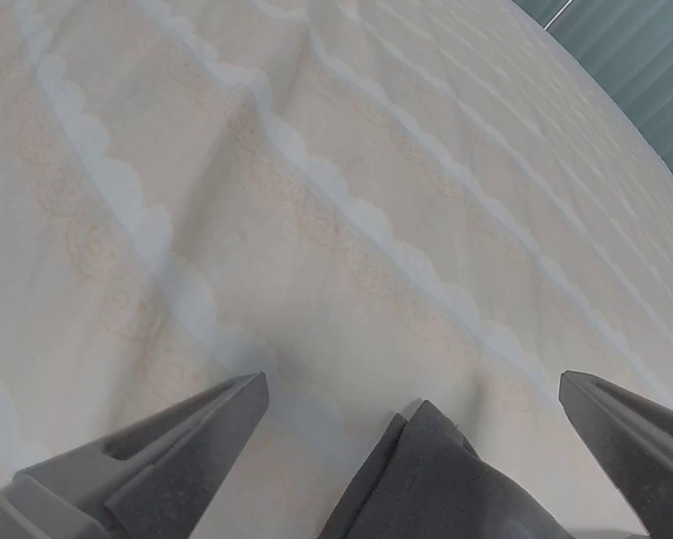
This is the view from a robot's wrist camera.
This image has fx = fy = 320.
What's the depth of the surface at [466, 26] in this frame, in centimetres?

About 33 centimeters

How far back from the lens is the surface at [544, 486], in centimetres?

About 12 centimeters

Quick one: depth of the surface at [214, 95], in centimetres?

About 14 centimeters

I'm checking: the surface at [368, 255] further than 30 centimeters from the camera? Write 1 for yes and 0 for no.

0

